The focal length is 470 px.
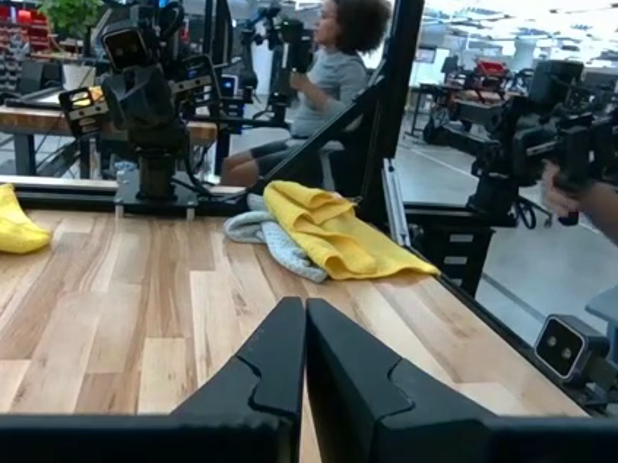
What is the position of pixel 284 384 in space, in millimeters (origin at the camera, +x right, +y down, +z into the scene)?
(-3, 21, 64)

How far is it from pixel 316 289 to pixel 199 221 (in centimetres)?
25.4

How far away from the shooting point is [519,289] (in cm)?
265.3

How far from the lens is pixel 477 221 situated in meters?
0.884

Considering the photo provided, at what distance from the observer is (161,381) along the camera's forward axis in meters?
0.362

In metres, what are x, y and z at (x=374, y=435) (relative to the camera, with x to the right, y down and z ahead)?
(0.008, 0.026, 0.061)

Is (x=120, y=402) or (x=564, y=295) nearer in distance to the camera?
(x=120, y=402)

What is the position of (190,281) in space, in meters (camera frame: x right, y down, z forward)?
(-0.135, 0.057, 0.529)

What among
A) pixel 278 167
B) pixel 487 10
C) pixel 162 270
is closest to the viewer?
pixel 162 270

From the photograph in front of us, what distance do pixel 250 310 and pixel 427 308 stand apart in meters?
0.203

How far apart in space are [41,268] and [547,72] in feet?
2.814

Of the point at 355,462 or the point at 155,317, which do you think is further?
the point at 155,317

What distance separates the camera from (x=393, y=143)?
0.792 metres

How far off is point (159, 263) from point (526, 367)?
1.335 feet

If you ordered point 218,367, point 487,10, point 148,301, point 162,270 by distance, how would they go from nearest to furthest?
point 218,367 < point 148,301 < point 162,270 < point 487,10

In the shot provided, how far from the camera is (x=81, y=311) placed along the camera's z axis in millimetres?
437

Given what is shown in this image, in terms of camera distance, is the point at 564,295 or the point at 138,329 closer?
the point at 138,329

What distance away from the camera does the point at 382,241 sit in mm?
702

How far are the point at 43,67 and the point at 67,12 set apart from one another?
30.8cm

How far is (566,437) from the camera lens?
36 mm

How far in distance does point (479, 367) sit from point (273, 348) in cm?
42.1

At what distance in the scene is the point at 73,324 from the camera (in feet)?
1.362

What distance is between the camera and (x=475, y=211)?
2.963 ft
